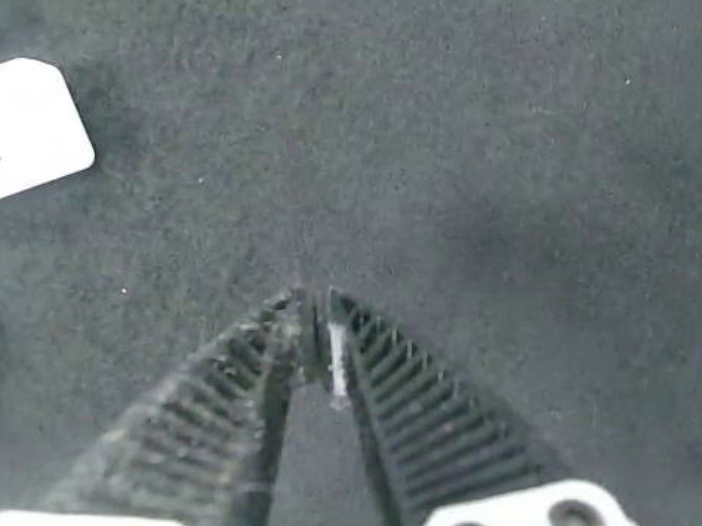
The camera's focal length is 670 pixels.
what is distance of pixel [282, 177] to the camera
20.0 centimeters

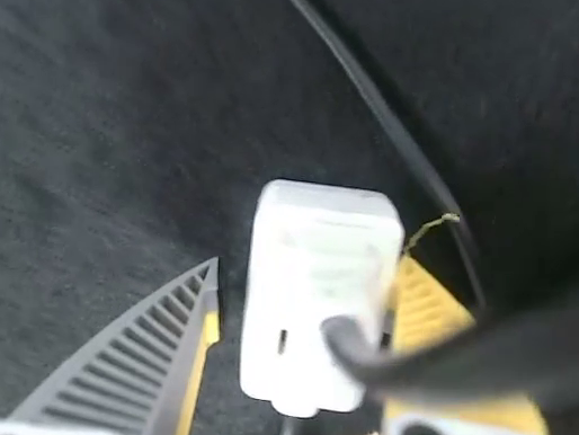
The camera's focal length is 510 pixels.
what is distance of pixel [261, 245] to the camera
10.6 centimeters

